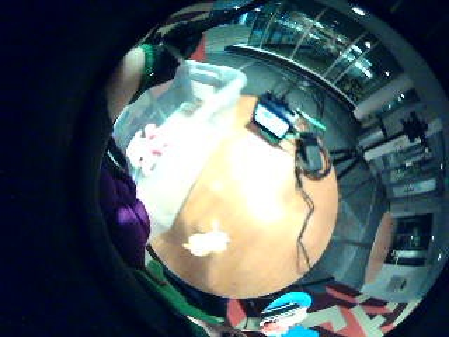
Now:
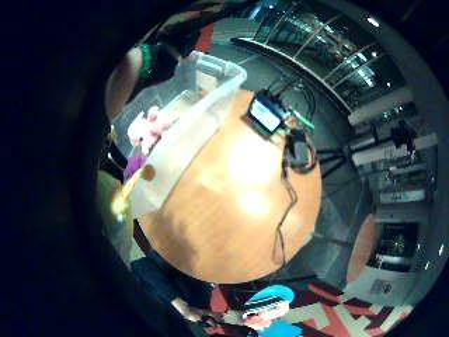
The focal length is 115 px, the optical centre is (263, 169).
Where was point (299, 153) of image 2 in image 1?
[312, 158]
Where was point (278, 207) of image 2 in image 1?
[296, 217]
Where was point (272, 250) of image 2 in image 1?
[294, 261]
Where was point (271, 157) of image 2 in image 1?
[282, 165]
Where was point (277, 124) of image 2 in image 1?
[285, 129]
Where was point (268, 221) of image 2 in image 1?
[287, 232]
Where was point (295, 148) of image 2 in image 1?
[307, 152]
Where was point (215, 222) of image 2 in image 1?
[230, 238]
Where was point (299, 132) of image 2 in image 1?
[310, 135]
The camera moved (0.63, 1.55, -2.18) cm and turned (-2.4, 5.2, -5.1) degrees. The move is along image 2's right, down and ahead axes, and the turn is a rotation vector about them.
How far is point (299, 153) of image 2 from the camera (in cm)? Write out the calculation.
Same point in image 1: (312, 158)
Lens distortion: small
Without the rotation = (312, 158) rotated by (2.4, -5.2, 5.1) degrees = (301, 157)
Parallax in y = 157 - 153 = 4 px, too small to triangulate
Estimated depth ≈ 40.5 cm
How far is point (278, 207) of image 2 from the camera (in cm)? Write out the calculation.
Same point in image 1: (296, 217)
Lens distortion: small
Without the rotation = (296, 217) rotated by (2.4, -5.2, 5.1) degrees = (281, 213)
Parallax in y = 213 - 207 = 6 px, too small to triangulate
Estimated depth ≈ 36.7 cm
